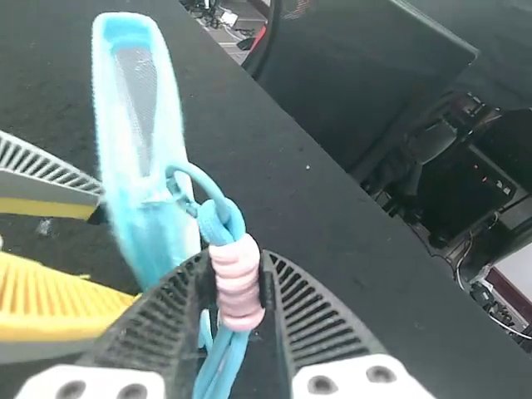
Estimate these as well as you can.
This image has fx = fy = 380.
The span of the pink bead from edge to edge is 0.6in.
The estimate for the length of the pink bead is 1.2in.
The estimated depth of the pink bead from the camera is 4.8in.
